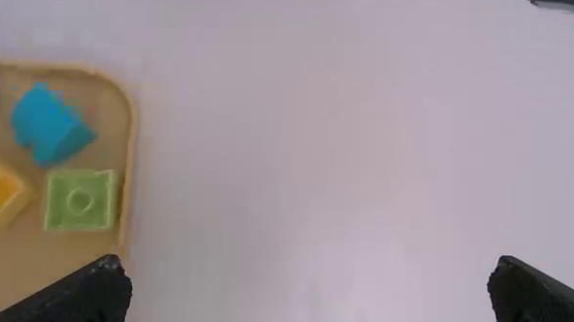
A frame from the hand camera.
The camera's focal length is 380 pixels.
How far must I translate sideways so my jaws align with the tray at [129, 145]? left 11.1 cm
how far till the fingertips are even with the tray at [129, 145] 14.1 cm
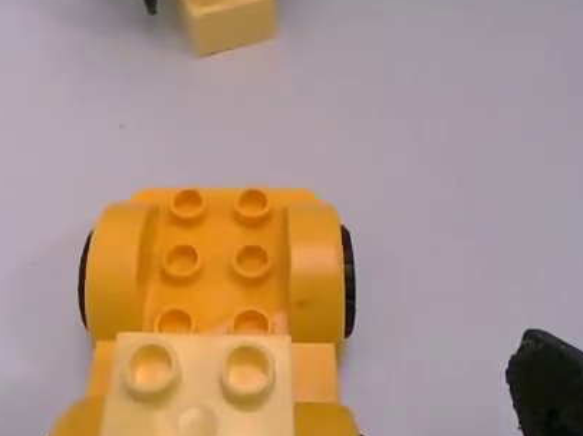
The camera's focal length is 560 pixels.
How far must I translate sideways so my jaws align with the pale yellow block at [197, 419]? left 0.7 cm
